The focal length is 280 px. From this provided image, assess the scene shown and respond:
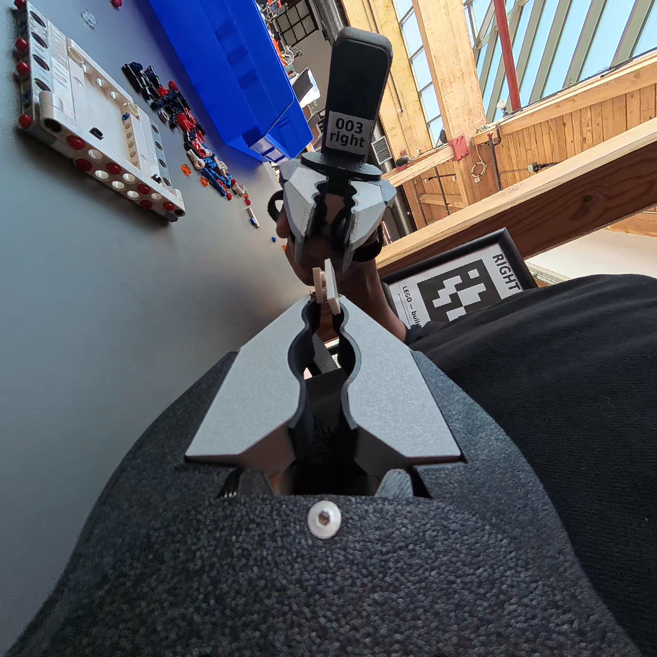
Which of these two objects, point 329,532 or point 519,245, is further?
point 519,245

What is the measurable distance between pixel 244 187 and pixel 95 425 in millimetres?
313

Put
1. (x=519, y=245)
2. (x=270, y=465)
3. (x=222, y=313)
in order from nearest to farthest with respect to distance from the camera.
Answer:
(x=270, y=465), (x=222, y=313), (x=519, y=245)

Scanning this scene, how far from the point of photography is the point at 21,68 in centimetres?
12.0

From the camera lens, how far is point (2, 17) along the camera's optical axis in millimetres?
127

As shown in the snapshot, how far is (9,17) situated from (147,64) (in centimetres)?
14.2

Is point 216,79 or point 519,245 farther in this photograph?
point 519,245

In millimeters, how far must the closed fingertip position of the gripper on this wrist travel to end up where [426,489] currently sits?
108

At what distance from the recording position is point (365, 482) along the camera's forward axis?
0.684 ft

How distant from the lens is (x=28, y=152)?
113 millimetres

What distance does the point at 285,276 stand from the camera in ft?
1.215

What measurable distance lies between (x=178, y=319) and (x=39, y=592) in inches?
4.40

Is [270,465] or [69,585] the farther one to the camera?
[270,465]

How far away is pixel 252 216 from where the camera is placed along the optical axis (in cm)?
33.2

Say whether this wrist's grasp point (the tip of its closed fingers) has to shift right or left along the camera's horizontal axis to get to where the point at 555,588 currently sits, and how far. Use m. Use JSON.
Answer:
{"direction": "right", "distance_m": 0.037}

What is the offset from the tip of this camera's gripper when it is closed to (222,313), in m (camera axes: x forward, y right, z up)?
(0.045, -0.076, -0.004)

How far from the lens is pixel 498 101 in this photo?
14.696 feet

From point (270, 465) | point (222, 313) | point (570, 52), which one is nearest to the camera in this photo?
point (270, 465)

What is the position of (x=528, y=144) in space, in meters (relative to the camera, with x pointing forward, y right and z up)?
(3.782, 2.744, 2.523)

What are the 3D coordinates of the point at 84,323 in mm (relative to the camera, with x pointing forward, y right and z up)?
(107, -95, 2)

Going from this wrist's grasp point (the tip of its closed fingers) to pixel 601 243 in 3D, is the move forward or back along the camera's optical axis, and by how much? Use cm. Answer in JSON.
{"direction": "forward", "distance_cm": 263.0}

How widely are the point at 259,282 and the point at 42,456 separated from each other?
217 millimetres

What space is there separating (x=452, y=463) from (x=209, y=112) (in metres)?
0.437

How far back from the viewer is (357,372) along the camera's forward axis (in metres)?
0.087

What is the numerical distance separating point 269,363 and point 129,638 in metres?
0.062

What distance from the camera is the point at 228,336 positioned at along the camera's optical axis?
19.3 centimetres

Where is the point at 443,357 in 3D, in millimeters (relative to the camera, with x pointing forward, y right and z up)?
(266, 111, -28)
